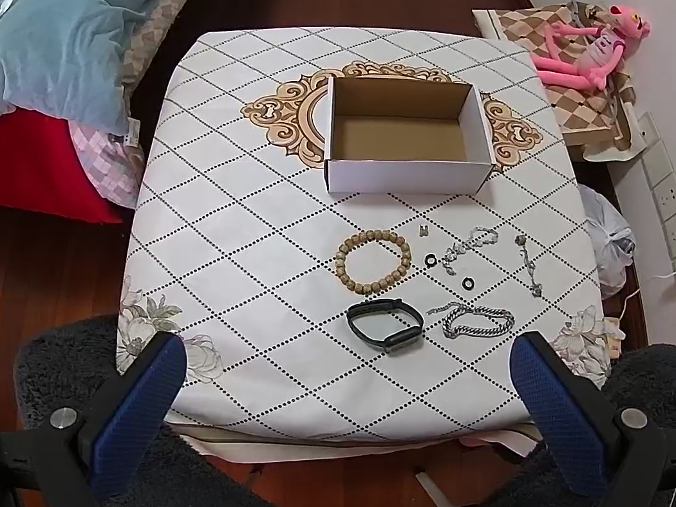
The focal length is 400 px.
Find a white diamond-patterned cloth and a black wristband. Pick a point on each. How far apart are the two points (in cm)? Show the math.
White diamond-patterned cloth: at (240, 258), depth ≈ 41.6 cm
Black wristband: at (385, 324), depth ≈ 39.0 cm
Difference in the image plane ≈ 16.7 cm
Depth difference = 41.6 - 39.0 = 2.6 cm
Straight-line distance = sqrt(difference in the image plane^2 + depth difference^2) = sqrt(16.7^2 + 2.6^2) = 16.9 cm
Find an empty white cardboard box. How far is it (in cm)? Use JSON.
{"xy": [407, 175], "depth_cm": 41.3}
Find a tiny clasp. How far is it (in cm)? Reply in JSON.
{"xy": [425, 230], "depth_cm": 43.2}
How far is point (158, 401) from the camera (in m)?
0.087
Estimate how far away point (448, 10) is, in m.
1.311
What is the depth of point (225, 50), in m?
0.555
